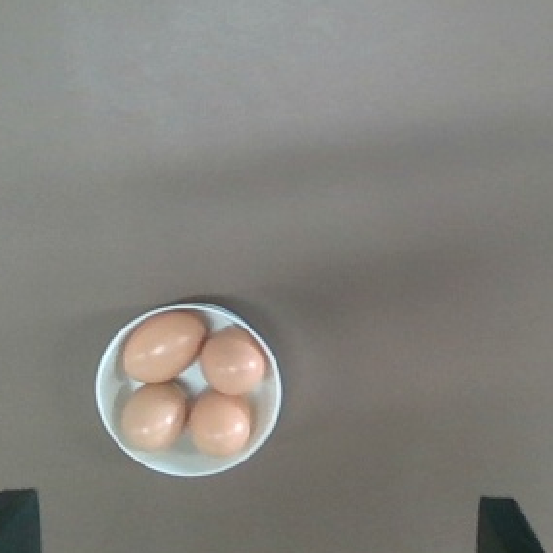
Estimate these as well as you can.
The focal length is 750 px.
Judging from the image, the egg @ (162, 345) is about 5.8 centimeters long.
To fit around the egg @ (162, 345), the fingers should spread 4.0 centimeters.
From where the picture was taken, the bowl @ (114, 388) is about 50.1 centimeters away.
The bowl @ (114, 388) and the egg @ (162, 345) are 4.9 centimeters apart.
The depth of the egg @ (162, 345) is 48.6 centimeters.
